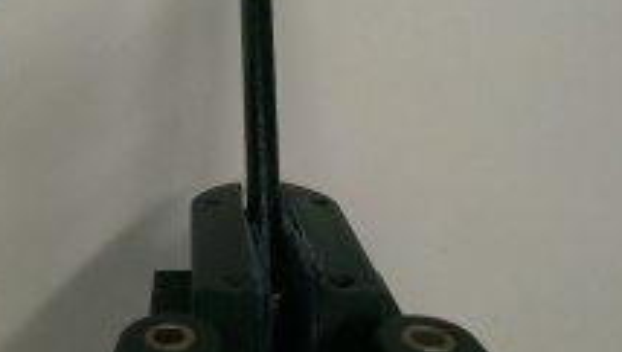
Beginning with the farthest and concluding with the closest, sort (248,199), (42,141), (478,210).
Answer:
(478,210) > (42,141) > (248,199)

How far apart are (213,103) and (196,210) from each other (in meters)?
0.045

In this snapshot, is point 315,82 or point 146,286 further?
point 315,82

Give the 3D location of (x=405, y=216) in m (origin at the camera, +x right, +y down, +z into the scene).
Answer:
(0.019, 0.009, 0.137)

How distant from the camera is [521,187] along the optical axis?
0.147 meters

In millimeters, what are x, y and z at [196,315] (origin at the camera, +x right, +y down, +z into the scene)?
(-14, 17, 75)

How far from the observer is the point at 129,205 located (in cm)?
12.1

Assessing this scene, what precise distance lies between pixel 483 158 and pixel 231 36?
62 mm

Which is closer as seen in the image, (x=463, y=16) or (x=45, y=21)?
(x=45, y=21)

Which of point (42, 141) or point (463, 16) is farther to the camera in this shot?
point (463, 16)

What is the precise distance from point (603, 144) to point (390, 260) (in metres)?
0.060

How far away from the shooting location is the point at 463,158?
14.5cm

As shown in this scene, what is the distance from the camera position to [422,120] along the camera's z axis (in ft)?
0.479

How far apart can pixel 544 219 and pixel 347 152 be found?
0.148 feet

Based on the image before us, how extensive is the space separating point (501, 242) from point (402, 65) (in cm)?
4.5

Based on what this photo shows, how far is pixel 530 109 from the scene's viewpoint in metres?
0.155

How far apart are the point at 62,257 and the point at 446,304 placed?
0.251ft

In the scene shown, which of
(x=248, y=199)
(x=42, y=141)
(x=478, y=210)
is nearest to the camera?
(x=248, y=199)

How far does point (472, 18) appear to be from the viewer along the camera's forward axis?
16.0 centimetres

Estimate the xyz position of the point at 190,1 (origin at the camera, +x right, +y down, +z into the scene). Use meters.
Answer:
(-0.027, -0.039, 0.141)

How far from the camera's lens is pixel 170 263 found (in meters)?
0.119

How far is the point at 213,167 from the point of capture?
129 mm

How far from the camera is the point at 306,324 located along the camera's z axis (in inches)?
3.10
